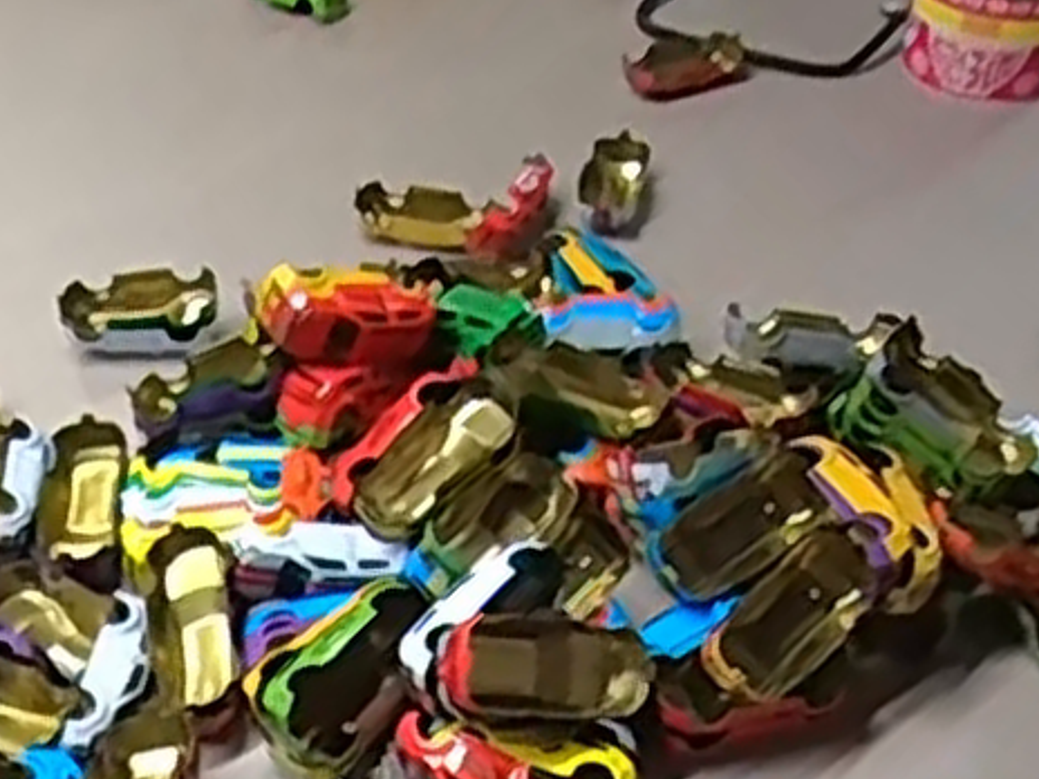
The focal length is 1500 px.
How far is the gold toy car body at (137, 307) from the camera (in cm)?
63.0
